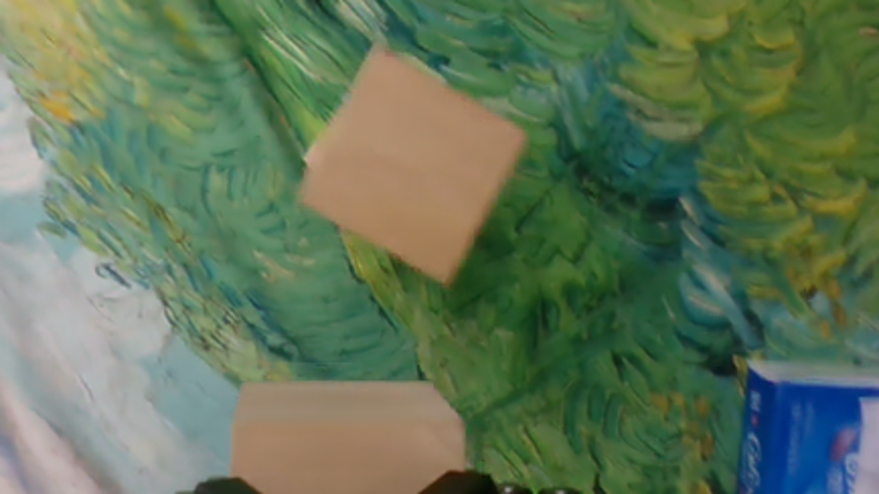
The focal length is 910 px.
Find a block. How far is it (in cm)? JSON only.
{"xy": [414, 158], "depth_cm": 31.1}
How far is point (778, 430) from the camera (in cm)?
52.3
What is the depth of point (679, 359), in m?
0.56
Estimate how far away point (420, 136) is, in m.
0.31
